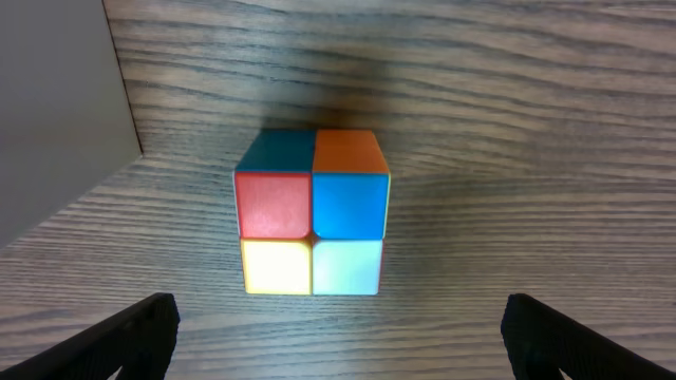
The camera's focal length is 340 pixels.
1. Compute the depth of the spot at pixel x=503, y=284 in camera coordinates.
19.0 centimeters
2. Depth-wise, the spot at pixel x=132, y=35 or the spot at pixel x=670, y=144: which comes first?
the spot at pixel x=132, y=35
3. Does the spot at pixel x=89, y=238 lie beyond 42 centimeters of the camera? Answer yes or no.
no
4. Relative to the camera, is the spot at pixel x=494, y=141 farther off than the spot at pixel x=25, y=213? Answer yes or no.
yes
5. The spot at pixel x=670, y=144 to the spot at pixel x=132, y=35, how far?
24.0 centimeters
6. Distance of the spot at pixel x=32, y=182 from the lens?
9.6 centimeters
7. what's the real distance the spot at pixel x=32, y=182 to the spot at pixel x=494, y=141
17.1 centimeters
